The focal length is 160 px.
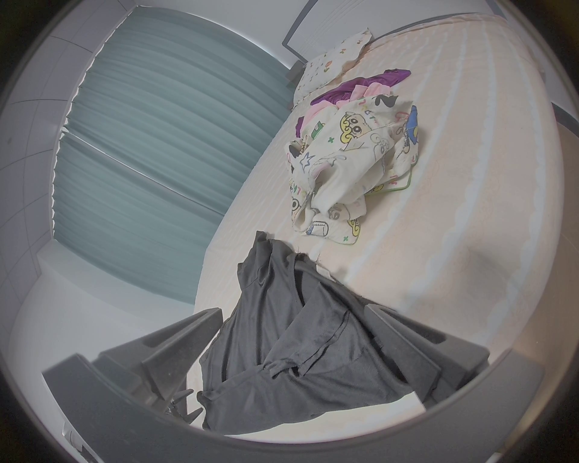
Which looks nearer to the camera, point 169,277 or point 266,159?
point 266,159

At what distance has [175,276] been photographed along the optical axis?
74.04 inches

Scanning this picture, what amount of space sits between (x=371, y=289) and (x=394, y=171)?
14.7 cm

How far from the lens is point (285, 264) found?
10.43 inches

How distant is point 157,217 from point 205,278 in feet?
3.88

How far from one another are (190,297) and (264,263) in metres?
2.54

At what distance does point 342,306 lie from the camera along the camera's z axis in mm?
163

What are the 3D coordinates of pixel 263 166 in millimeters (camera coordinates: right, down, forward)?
(-157, -395, 903)

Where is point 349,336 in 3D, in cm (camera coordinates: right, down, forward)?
(6.2, 10.9, 13.7)

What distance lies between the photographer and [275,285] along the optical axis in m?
0.29

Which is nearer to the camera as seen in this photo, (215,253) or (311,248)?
(311,248)

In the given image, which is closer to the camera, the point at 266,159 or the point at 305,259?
the point at 305,259

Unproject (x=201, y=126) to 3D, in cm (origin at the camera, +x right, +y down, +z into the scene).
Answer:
(-83.1, -98.8, 117.8)

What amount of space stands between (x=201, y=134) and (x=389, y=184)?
1.65 metres

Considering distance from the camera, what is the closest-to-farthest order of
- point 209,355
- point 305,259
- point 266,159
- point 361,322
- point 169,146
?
point 361,322
point 305,259
point 209,355
point 266,159
point 169,146

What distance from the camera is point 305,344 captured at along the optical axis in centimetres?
17.3

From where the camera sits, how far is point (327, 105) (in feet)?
0.91

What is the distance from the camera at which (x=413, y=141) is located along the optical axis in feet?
0.47

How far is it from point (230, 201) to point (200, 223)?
1.481 feet

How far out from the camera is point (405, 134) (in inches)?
5.61

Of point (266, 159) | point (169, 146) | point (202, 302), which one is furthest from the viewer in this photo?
point (169, 146)

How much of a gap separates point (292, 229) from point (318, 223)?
0.15 meters

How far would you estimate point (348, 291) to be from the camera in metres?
0.17
